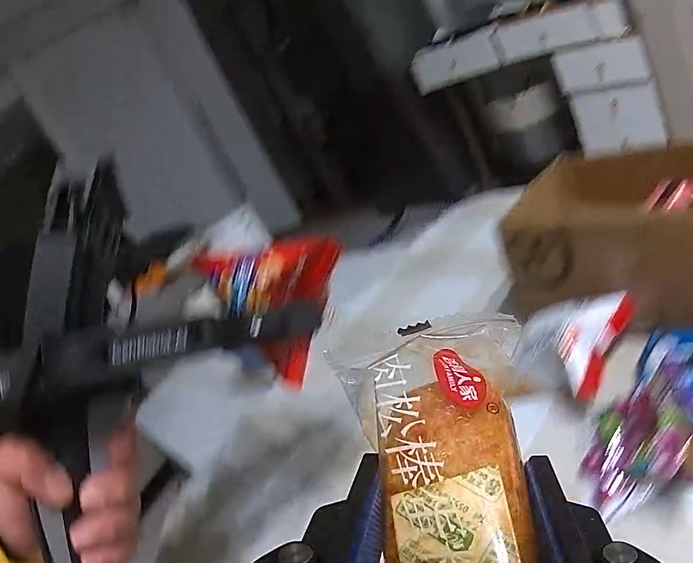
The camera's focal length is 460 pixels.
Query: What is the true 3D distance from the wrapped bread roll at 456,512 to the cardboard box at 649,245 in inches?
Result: approx. 10.1 inches
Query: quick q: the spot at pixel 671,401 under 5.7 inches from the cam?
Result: no
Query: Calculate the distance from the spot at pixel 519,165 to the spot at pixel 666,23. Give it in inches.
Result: approx. 39.5 inches
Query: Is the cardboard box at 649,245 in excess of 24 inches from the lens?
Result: no
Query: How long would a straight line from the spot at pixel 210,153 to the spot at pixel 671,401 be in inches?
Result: approx. 158.8 inches
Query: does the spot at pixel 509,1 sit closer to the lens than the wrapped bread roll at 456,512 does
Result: no
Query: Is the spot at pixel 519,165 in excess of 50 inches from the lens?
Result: yes
